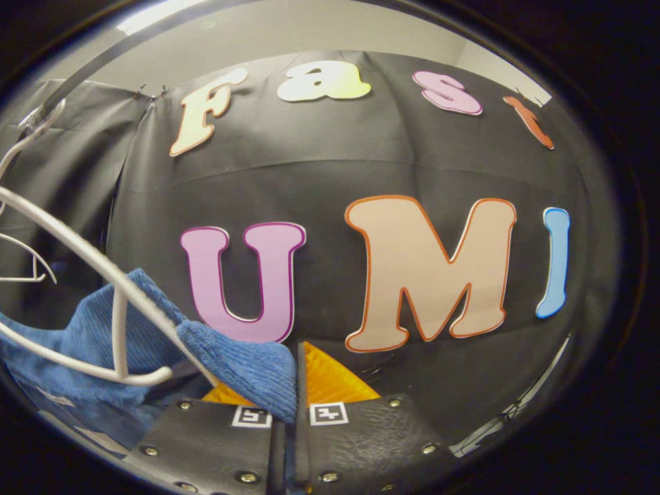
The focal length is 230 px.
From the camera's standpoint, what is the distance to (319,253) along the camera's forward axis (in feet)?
1.246

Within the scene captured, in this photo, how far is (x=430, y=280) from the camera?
0.334 m

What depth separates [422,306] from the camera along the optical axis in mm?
336

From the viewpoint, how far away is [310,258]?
1.253ft

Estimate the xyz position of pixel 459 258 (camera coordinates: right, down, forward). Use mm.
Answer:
(227, 19, 334)

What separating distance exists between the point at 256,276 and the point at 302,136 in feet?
1.134

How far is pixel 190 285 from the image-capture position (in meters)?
0.424

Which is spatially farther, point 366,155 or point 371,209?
point 366,155

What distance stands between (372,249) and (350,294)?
0.094 m

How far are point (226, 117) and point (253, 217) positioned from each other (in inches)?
14.46

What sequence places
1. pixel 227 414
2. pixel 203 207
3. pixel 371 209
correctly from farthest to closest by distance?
1. pixel 203 207
2. pixel 371 209
3. pixel 227 414

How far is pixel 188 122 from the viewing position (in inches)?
18.77

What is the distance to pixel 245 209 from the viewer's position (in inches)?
16.23

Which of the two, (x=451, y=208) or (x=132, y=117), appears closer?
(x=451, y=208)

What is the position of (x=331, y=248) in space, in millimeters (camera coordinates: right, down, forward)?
(2, 2, 376)

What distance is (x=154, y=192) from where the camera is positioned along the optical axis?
457 mm

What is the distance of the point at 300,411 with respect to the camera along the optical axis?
0.217ft

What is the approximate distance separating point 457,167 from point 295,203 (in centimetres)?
34.1

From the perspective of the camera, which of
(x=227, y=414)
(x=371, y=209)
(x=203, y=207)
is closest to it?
(x=227, y=414)

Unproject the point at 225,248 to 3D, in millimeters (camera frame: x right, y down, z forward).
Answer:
(-213, 2, 414)

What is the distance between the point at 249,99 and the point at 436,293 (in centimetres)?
70.3

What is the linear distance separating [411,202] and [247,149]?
1.206 feet

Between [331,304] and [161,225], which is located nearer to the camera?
[331,304]
